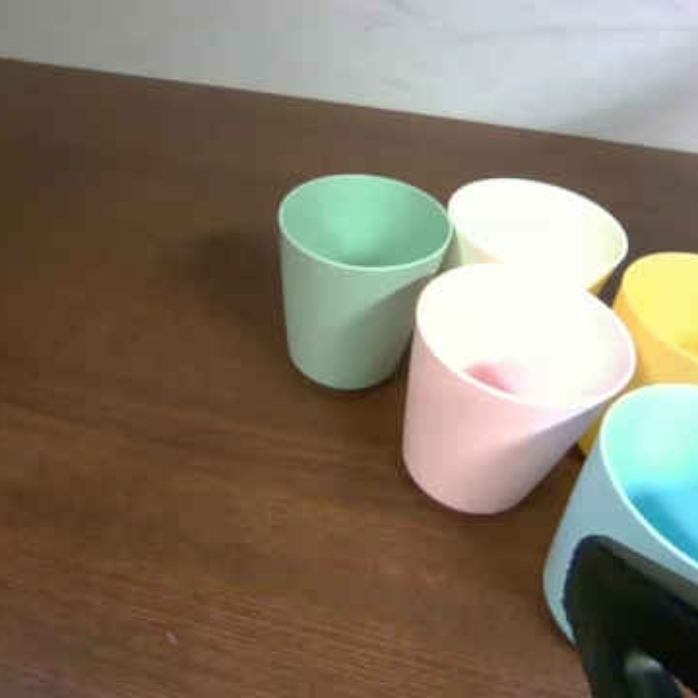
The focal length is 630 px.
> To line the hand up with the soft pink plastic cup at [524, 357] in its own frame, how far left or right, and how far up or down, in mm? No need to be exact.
To line the gripper up with the soft pink plastic cup at [524, 357] in its own frame, it should move 108 millimeters right and 49 millimeters down.
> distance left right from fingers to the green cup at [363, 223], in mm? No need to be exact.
The left/right gap between the gripper fingers and the green cup at [363, 223] measures 44 millimeters right.
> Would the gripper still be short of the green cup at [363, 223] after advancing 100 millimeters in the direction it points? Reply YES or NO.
YES
